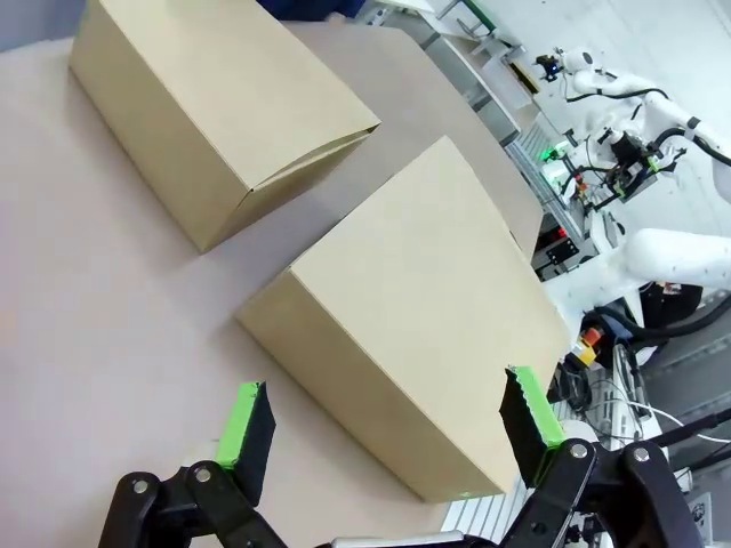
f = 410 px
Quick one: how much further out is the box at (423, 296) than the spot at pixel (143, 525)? Approximately 24.3 cm
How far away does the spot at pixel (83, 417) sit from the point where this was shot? Approximately 20.2 cm
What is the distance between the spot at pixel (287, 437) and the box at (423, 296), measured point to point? Approximately 14.9 cm
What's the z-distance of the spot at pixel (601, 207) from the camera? Approximately 236.6 cm
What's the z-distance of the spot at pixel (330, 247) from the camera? Approximately 27.7 cm
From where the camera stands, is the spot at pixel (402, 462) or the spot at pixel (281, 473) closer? The spot at pixel (281, 473)
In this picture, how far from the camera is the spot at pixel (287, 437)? Approximately 29.1 cm
